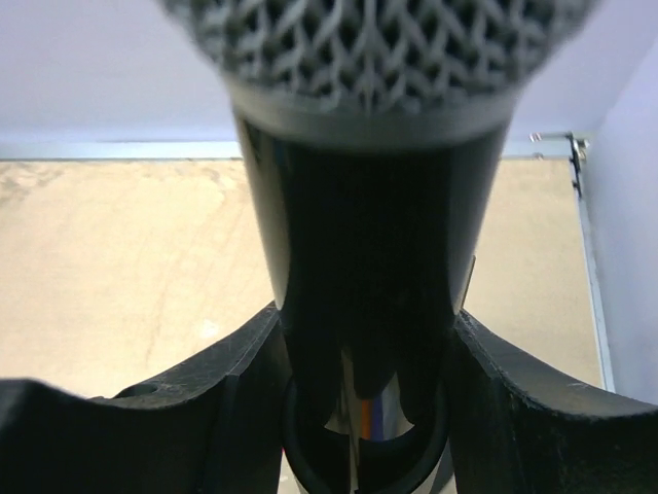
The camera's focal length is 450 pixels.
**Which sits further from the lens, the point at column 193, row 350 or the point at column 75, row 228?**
the point at column 75, row 228

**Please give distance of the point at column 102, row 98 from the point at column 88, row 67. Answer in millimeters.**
approximately 37 mm

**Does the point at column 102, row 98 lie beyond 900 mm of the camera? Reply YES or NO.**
NO

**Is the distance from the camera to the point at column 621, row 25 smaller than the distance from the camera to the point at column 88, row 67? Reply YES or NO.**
YES

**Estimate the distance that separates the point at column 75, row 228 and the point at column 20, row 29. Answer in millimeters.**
approximately 183 mm

